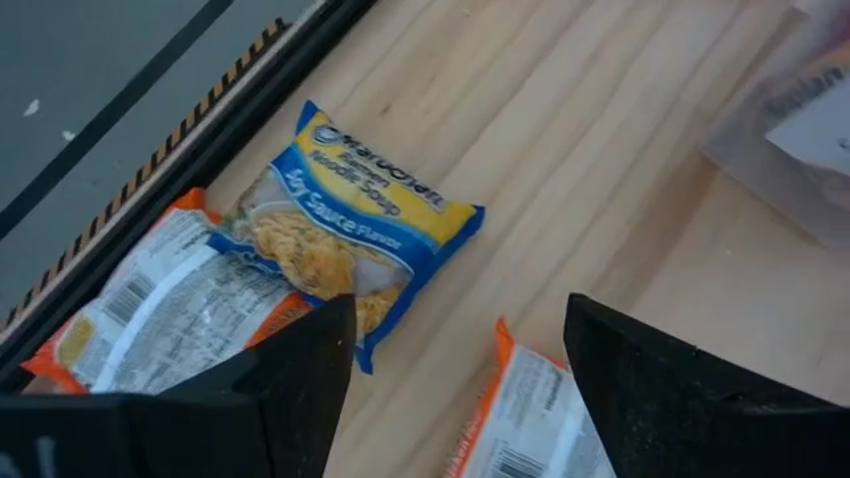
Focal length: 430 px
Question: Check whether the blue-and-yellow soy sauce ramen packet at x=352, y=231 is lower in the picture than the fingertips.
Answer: nope

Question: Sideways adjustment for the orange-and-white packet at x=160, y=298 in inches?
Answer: 6.5 inches to the left

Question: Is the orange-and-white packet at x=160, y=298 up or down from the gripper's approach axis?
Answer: down

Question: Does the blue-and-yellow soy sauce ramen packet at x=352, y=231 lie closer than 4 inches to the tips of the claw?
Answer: nope

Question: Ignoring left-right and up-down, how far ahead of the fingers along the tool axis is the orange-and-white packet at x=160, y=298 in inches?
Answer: 4.9 inches

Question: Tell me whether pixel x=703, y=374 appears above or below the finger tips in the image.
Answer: below

